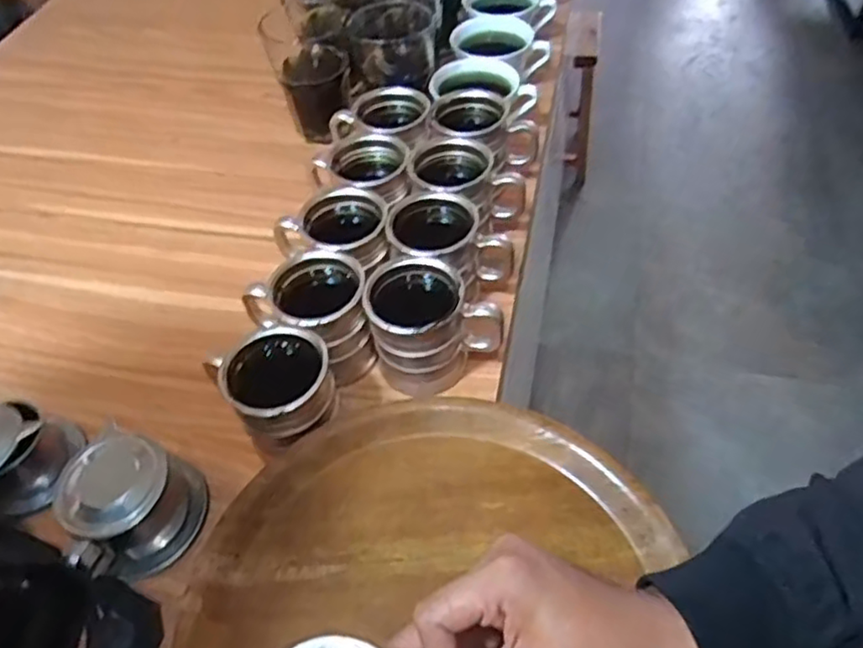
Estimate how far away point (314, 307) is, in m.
0.490
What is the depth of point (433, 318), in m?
0.483
